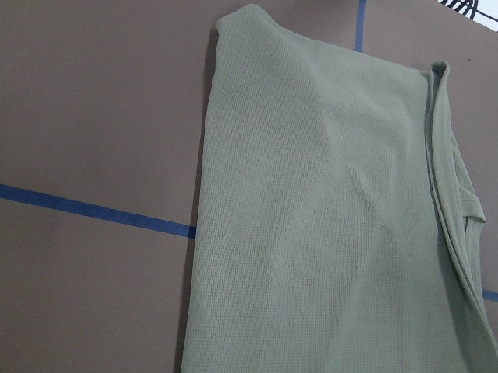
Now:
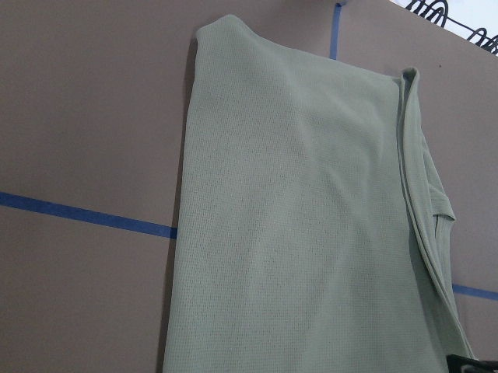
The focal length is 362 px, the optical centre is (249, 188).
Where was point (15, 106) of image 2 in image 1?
[30, 98]
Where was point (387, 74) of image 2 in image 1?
[415, 68]
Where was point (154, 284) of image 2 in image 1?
[172, 285]
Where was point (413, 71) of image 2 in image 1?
[443, 64]
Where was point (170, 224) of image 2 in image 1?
[188, 223]
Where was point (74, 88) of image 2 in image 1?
[90, 79]
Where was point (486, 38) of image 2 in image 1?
out of view
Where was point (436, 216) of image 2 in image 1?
[465, 218]
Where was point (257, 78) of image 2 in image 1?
[280, 71]
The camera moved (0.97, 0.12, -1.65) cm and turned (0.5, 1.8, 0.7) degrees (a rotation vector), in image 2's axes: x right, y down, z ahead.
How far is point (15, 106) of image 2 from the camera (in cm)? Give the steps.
Match in image 1: (30, 98)
Lens distortion: small
Corrected for the turn = (30, 98) rotated by (-0.5, -1.8, -0.7) degrees = (14, 102)
Shift in y = 102 - 106 = -4 px, too small to triangulate
Depth ~ 29.8 cm
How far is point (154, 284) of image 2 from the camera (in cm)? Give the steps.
Match in image 1: (172, 285)
Lens distortion: small
Corrected for the turn = (172, 285) rotated by (-0.5, -1.8, -0.7) degrees = (161, 290)
Shift in x = 161 - 154 = 7 px, too small to triangulate
Depth ~ 30.2 cm
